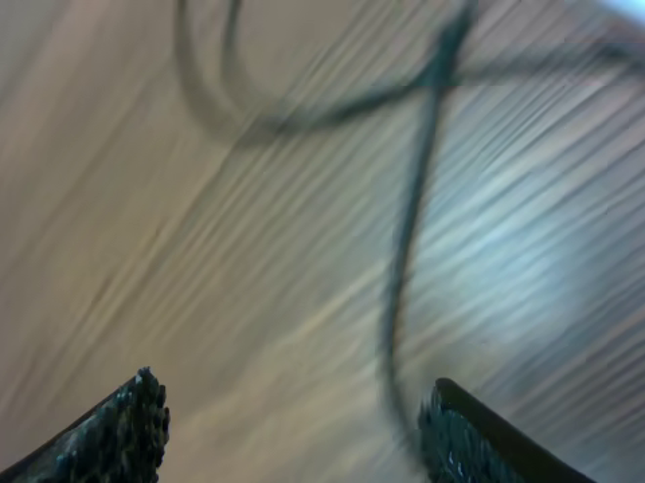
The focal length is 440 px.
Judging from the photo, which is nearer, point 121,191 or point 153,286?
point 153,286

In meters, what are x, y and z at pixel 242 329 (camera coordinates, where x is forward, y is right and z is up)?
(0.253, -0.047, -0.051)

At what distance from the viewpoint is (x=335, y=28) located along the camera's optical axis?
0.813ft

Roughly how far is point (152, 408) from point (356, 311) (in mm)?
149

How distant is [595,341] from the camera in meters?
0.178

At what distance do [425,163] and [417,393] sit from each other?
11.1 cm

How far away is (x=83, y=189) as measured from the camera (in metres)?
0.335

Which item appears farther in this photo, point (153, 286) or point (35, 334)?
point (35, 334)

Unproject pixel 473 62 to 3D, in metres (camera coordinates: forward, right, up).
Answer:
(0.211, 0.072, 0.086)

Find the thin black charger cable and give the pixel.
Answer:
(409, 228)

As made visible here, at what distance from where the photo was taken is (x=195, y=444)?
25.9cm

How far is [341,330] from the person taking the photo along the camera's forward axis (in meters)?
0.226

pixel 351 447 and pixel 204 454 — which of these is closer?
pixel 351 447

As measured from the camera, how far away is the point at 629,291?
17.5 cm

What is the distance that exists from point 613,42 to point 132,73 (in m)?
0.304

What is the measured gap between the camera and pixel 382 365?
215mm

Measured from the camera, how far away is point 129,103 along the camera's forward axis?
1.056 ft

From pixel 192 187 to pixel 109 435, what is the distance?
0.233m
